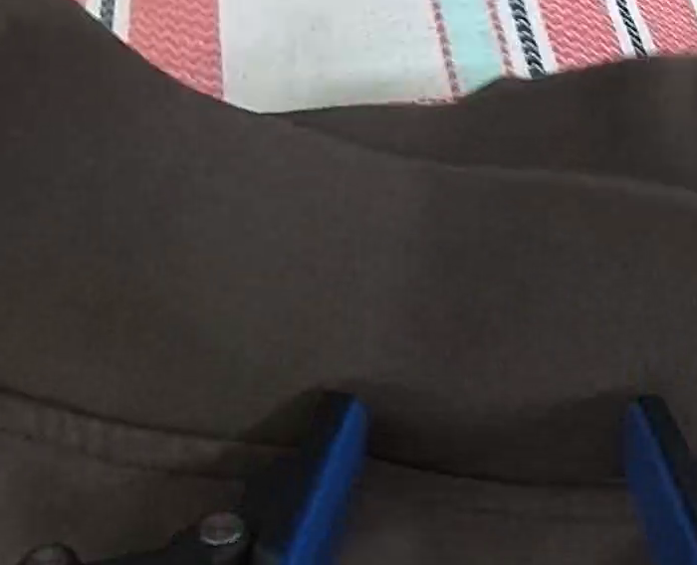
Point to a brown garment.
(x=417, y=271)

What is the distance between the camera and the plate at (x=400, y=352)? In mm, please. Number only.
not in the image

